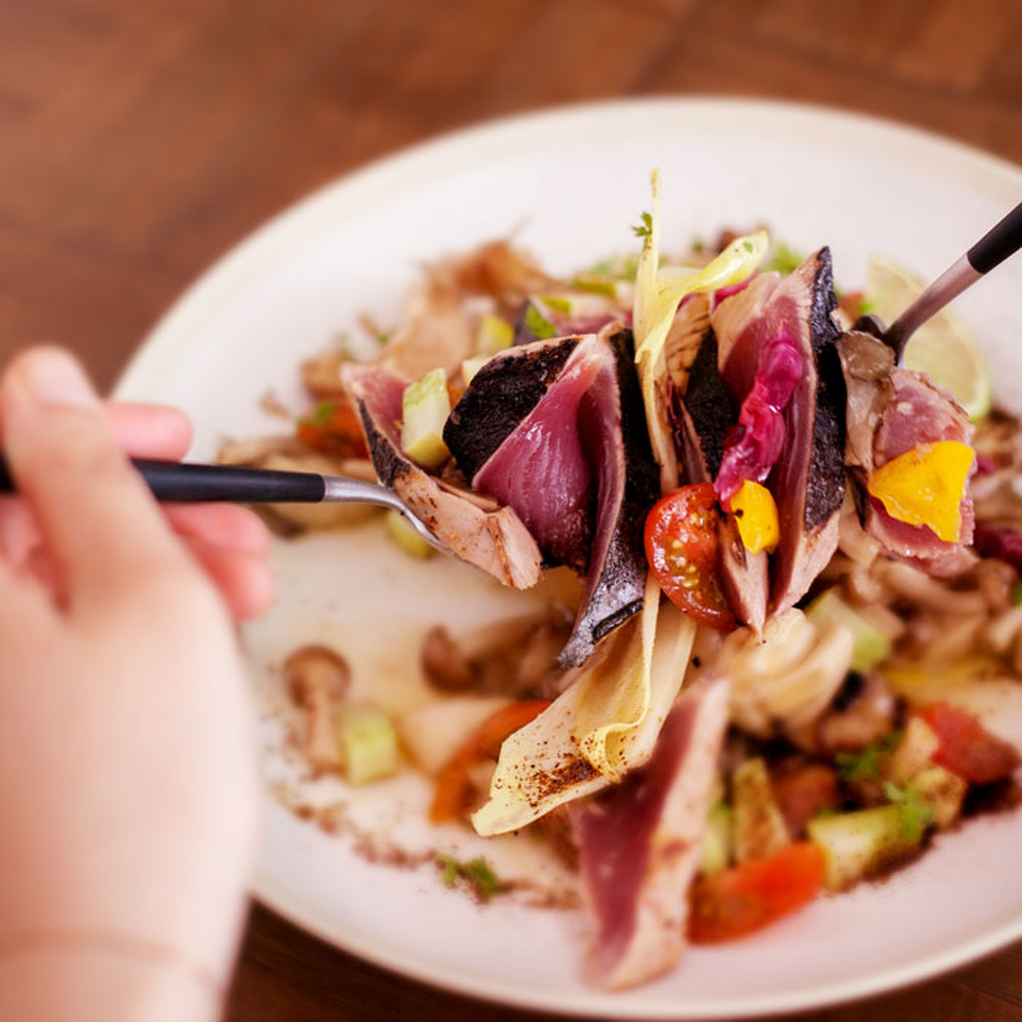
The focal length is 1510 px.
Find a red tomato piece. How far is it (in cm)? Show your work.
Position in the image: (688, 554)
Edge pixels: (675, 491), (704, 624)
Size in the image = √((704 - 675)² + (624 - 491)²) = 136 px
Real size ≈ 2.7 cm
Distance from the camera = focal length · real size / size in the image = 1510 · 2.7 / 136 = 30.0 cm
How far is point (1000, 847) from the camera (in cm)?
32.0
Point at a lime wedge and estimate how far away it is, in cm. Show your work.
Position in the image: (932, 337)
Edge pixels: (869, 262), (989, 410)
Size in the image = √((989 - 869)² + (410 - 262)²) = 191 px
Real size ≈ 4.4 cm
Distance from the camera = focal length · real size / size in the image = 1510 · 4.4 / 191 = 34.8 cm
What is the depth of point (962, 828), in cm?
32.8
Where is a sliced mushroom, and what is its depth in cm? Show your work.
Position in the image: (498, 654)
Edge pixels: (422, 669), (564, 643)
Size in the image = √((564 - 422)² + (669 - 643)²) = 144 px
Real size ≈ 3.5 cm
Distance from the camera = focal length · real size / size in the image = 1510 · 3.5 / 144 = 36.7 cm
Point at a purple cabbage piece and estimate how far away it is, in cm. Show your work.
Position in the image: (761, 418)
Edge pixels: (726, 505), (790, 335)
Size in the image = √((790 - 726)² + (505 - 335)²) = 182 px
Real size ≈ 3.6 cm
Distance from the camera = focal length · real size / size in the image = 1510 · 3.6 / 182 = 29.9 cm
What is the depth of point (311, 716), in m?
0.36
